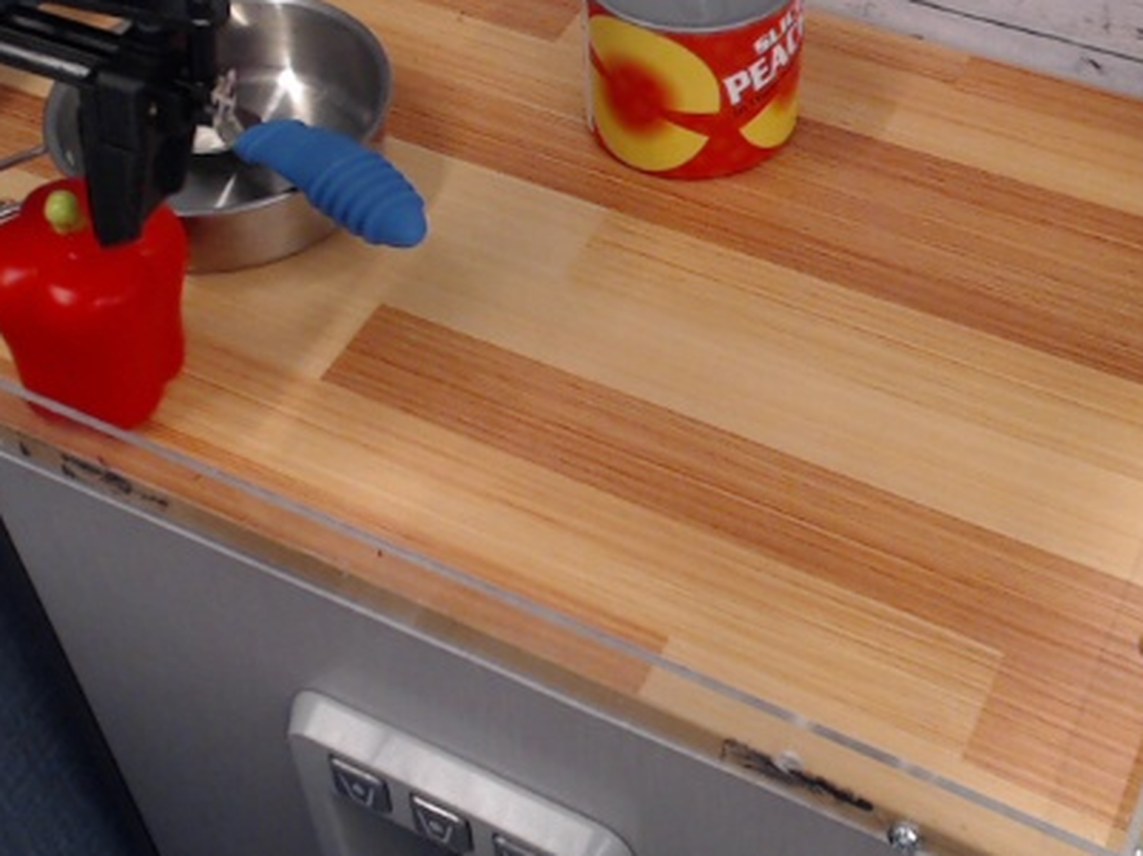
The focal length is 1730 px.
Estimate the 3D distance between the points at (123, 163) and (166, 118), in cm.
1.3
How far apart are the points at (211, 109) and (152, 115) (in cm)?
1.2
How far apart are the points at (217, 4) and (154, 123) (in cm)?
3.1
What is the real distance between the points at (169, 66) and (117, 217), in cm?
3.9
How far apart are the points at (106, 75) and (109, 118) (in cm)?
1.0
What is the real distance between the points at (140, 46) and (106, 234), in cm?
5.0
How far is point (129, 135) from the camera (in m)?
0.366
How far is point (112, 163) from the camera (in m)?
0.373
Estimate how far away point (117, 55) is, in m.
0.363
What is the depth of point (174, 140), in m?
0.396
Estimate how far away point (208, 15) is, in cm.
35.4
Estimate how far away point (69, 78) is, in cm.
37.4
